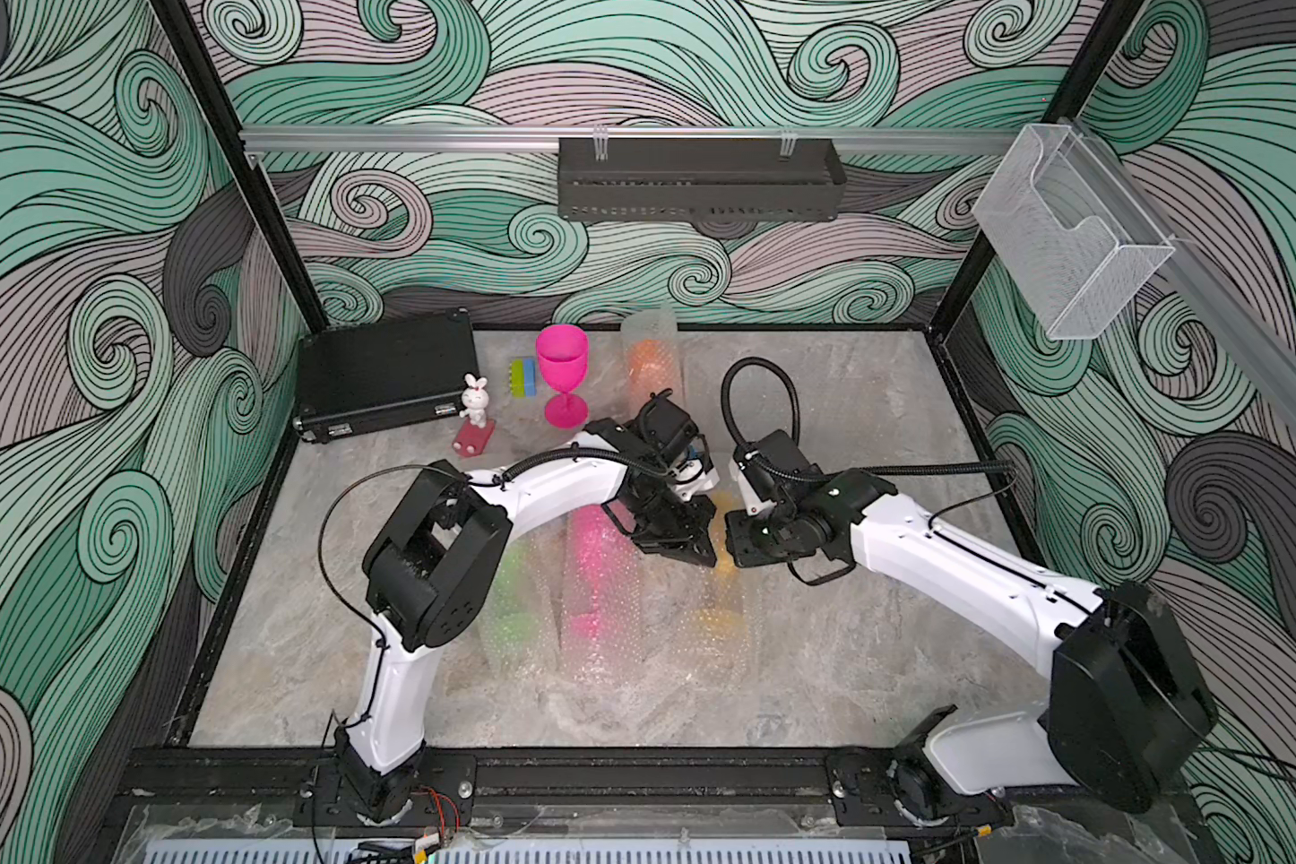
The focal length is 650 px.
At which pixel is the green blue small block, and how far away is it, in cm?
(521, 375), 116.4 cm
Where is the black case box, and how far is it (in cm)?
(419, 367), 116.0 cm
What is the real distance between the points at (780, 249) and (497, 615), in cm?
77.6
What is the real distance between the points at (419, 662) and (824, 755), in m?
0.518
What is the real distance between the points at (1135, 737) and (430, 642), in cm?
48.4
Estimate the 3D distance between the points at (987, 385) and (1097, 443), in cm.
25.5
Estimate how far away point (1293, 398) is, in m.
0.613
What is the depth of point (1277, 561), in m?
0.660
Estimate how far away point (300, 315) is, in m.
1.213
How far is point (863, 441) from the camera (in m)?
1.065
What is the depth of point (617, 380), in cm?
115.5
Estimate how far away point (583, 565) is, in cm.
85.6
